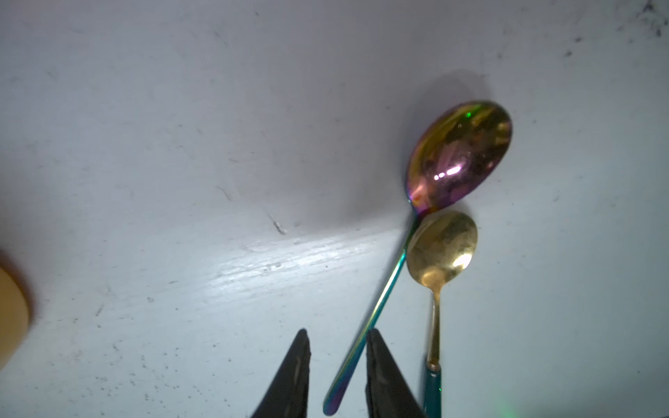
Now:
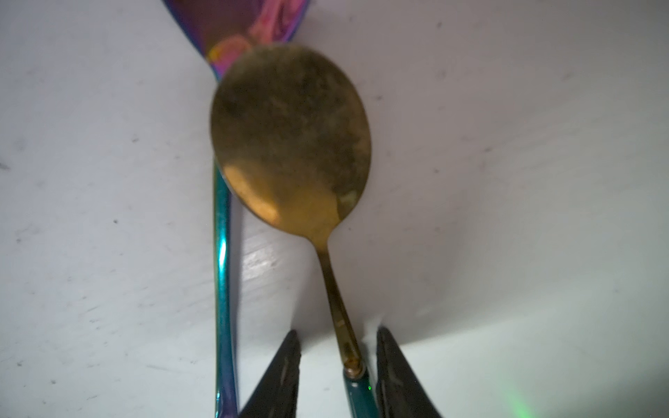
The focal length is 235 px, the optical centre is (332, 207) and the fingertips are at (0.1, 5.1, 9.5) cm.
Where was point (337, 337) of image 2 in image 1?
[431, 348]
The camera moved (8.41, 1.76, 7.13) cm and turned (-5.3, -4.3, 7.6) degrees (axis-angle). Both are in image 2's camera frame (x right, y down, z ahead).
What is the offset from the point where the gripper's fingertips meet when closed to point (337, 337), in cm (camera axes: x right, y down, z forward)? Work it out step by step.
Match in image 1: (431, 348)
Lens distortion: small
Corrected for the turn = (431, 348) rotated by (5.3, 4.3, -7.6) degrees = (464, 310)
Parallax in x = 464 - 337 = 127 px
Pixels from centre = 464 - 332 = 132 px
Depth = (focal length * move right - pixels from centre * move ahead) / parallax = (235 * 8.41 - 132 * 7.13) / 127 = (1976.35 - 941.16) / 127 = 1035.19 / 127 = 8.2 cm
Right of the camera ≈ 0.2 cm
Down from the camera ≈ 4.2 cm
Offset = (right, down, depth) - fingertips = (0.2, 4.2, 8.2) - (0.1, 5.1, 9.5) = (0.1, -0.9, -1.3) cm
Would closing now pinch that exact spot? maybe
